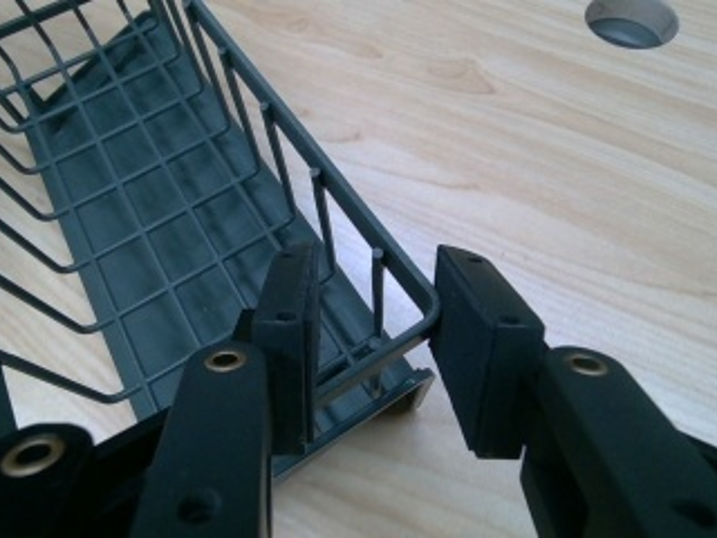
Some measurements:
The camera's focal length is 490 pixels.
I'd like the distance from the camera to the surface at [601, 245]. Answer in cm. Just the number.
21.8
Compute the depth of the surface at [581, 149] in camera coordinates. Answer in cm. Just the number.
24.3
For my depth test, please say which of the surface at [702, 164] and the surface at [126, 303] is the farther object.
surface at [702, 164]
What's the range from the camera to the surface at [429, 41] (cm)? Just the number.
28.1
Please tell me the depth of the surface at [178, 169] as seen from the camera. Answer in cm. Just the number.
22.0
How far is the surface at [563, 207] located from the surface at [702, 164] (cm)? Just the number.
7.2
How far back from the lens is the surface at [563, 207] (cm)? Just the number.
22.8
